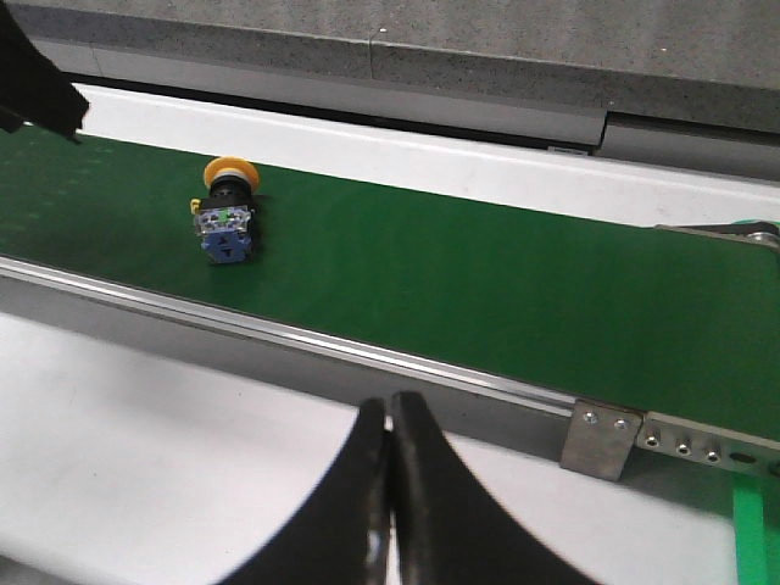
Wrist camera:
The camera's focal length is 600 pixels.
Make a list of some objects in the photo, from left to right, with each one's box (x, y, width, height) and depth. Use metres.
green conveyor belt: [0, 128, 780, 312]; 0.341 m
blue motor with orange wheel: [190, 157, 70, 107]; 0.375 m
metal bracket: [561, 400, 81, 81]; 0.324 m
metal bracket: [636, 412, 144, 67]; 0.294 m
metal bracket: [656, 221, 124, 33]; 0.394 m
green strap: [732, 474, 38, 111]; 0.302 m
green conveyor belt: [732, 474, 48, 111]; 0.300 m

